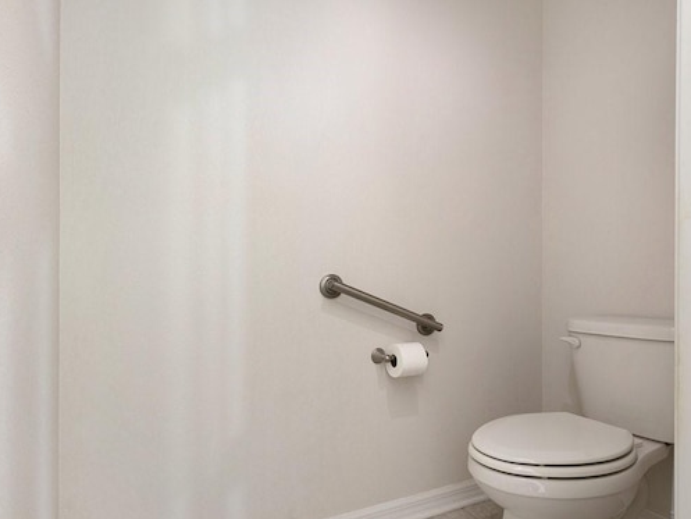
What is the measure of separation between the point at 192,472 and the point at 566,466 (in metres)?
0.98

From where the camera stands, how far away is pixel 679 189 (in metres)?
0.64

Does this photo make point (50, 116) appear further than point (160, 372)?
No

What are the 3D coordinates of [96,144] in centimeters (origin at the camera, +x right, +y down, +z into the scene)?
(-65, -30, 120)

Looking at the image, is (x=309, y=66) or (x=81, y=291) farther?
(x=309, y=66)

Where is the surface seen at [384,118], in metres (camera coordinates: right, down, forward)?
(0.14, -0.49, 1.61)

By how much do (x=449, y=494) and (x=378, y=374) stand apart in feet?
1.84

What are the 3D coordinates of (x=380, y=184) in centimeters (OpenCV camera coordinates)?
(12, -26, 160)

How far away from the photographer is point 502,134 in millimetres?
1875

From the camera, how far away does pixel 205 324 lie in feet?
4.29

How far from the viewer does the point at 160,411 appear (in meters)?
1.25

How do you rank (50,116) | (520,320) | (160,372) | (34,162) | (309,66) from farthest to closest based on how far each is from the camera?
(520,320), (309,66), (160,372), (50,116), (34,162)

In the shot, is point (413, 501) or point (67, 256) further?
point (413, 501)

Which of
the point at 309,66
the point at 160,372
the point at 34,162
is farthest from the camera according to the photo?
the point at 309,66

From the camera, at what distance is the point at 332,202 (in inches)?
59.6

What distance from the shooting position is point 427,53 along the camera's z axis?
169 cm

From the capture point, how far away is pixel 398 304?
5.32ft

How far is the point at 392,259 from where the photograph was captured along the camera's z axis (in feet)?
5.30

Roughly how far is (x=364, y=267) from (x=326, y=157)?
15.2 inches

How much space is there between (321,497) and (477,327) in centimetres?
84

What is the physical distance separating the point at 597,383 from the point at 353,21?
142 cm

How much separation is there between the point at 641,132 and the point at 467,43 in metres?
0.70

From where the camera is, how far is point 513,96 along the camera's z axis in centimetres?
190
